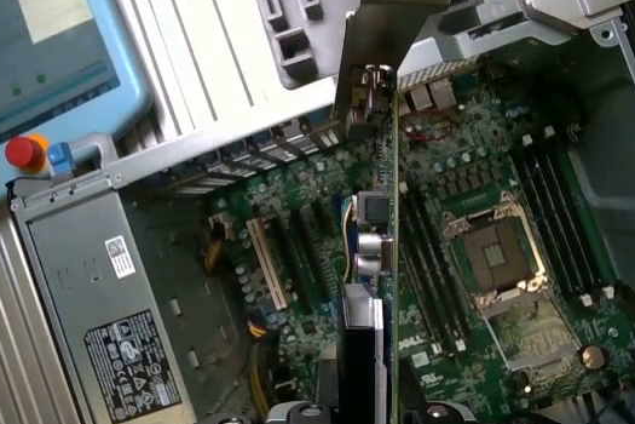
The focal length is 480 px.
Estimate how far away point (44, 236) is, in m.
0.310
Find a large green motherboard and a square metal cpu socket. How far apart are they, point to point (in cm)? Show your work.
Large green motherboard: pixel (515, 326), depth ~ 42.4 cm
Square metal cpu socket: pixel (491, 247), depth ~ 42.7 cm
Gap in the image plane ~ 7.3 cm
Depth gap = 42.7 - 42.4 = 0.3 cm
Total distance = sqrt(gap in the image plane**2 + depth gap**2) = sqrt(7.3**2 + 0.3**2) = 7.3 cm
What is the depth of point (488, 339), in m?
0.427
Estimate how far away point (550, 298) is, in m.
0.407
